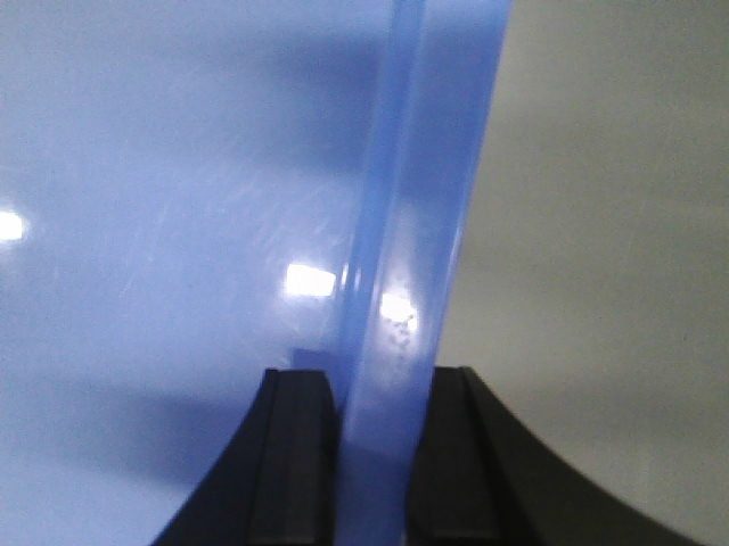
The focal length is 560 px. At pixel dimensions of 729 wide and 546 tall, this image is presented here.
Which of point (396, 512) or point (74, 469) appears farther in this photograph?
point (74, 469)

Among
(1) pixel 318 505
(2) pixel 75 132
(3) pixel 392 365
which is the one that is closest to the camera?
(1) pixel 318 505

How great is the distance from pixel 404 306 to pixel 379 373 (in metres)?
0.012

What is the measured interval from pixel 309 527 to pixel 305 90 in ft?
0.365

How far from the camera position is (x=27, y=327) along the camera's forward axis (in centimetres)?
15.0

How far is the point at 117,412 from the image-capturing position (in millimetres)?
150

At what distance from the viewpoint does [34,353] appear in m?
0.150

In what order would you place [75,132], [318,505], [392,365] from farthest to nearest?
[75,132]
[392,365]
[318,505]

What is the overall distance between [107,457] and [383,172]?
0.105 metres

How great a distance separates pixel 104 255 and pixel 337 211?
6.3 centimetres

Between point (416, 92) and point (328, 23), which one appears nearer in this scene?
point (416, 92)

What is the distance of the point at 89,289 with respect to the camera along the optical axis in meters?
0.150

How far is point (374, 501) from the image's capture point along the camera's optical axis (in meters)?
0.090

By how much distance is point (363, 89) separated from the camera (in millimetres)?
149

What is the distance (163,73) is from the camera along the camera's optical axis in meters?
0.148

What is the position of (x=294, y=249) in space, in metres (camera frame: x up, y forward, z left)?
(0.001, 0.149, 0.018)

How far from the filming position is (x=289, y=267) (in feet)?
0.487

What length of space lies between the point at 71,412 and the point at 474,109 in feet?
0.423

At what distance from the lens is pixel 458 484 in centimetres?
7.8

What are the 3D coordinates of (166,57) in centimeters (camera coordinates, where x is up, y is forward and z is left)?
(5.2, 14.8, 5.1)

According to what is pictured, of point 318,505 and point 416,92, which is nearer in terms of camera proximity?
point 318,505

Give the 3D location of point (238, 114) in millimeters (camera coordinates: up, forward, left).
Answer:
(37, 149, 33)

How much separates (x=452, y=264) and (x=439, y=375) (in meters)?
0.021
